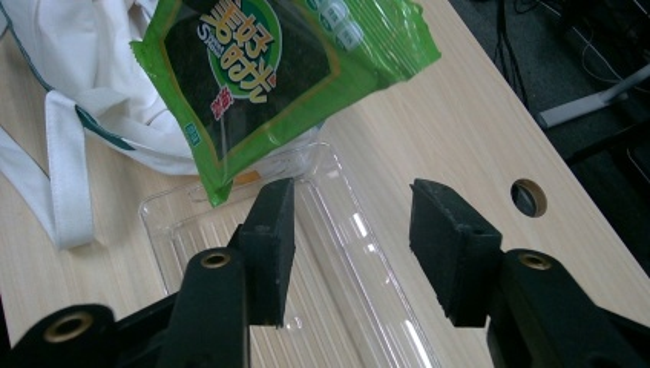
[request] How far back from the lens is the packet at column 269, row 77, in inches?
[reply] ~6.0 in
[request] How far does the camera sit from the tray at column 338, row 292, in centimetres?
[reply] ~31.7 cm
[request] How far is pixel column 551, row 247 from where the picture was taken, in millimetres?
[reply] ~380 mm
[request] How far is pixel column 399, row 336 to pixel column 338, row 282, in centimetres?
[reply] ~7.6 cm
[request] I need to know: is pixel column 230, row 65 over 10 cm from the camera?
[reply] yep
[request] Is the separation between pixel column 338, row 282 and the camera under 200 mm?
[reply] nope
